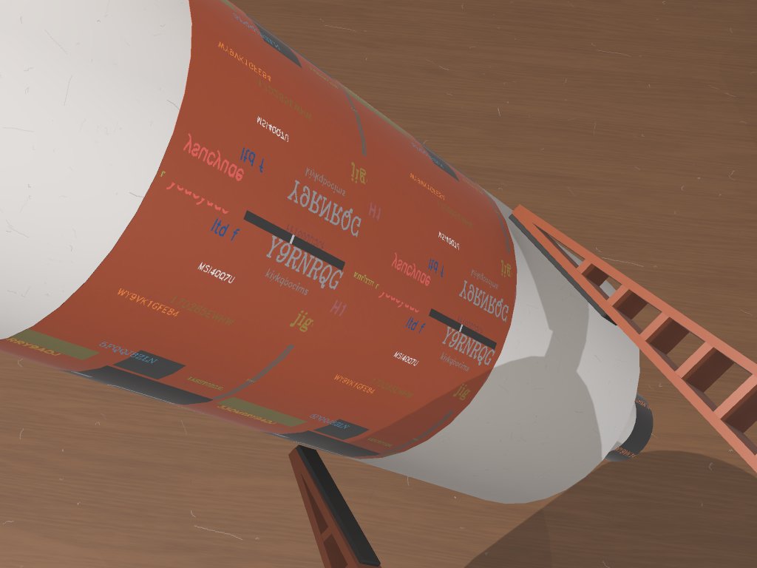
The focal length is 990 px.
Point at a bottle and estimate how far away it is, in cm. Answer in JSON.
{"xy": [286, 257], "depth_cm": 19.7}
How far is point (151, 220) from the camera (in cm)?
17.4
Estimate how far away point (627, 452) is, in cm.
38.5
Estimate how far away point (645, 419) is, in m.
0.384
